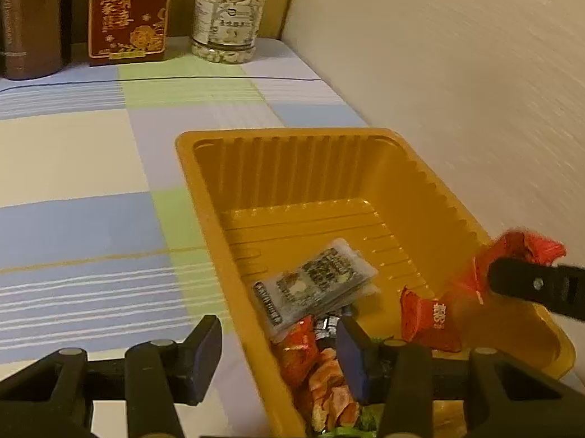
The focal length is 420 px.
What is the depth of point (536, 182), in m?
0.330
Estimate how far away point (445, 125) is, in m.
0.419
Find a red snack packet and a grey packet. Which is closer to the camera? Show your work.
Red snack packet: at (528, 250), depth ≈ 19.0 cm
Grey packet: at (320, 283), depth ≈ 26.9 cm
Depths: 19.0 < 26.9
Closer: red snack packet
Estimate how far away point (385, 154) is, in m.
0.385
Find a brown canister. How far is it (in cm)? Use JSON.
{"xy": [31, 3], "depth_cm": 39.1}
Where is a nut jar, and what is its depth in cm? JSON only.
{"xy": [230, 14], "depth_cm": 51.7}
